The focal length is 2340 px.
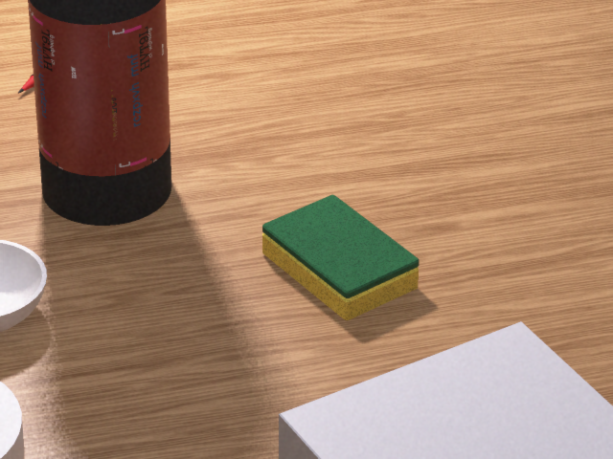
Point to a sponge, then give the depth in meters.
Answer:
[340, 256], 1.487 meters

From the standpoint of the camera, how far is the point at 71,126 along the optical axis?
4.961 ft

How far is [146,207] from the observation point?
61.37 inches

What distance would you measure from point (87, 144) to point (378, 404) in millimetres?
322

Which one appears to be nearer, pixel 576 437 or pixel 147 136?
pixel 576 437

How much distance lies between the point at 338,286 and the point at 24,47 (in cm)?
39.6

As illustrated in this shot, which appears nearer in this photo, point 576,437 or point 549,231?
point 576,437

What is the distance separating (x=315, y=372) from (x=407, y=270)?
0.325ft

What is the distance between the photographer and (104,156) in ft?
4.993

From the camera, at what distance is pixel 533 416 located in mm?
1292

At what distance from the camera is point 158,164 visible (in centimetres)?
155.1

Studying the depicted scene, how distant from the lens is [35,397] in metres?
1.411

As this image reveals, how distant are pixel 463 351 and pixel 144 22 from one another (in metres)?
0.311

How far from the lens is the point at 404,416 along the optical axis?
1.291 meters

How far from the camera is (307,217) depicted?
1.521 metres

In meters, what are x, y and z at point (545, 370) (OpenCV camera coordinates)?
(0.135, 0.080, 1.324)

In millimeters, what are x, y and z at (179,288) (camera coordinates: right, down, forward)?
(-81, 38, 1499)

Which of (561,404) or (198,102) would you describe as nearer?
(561,404)
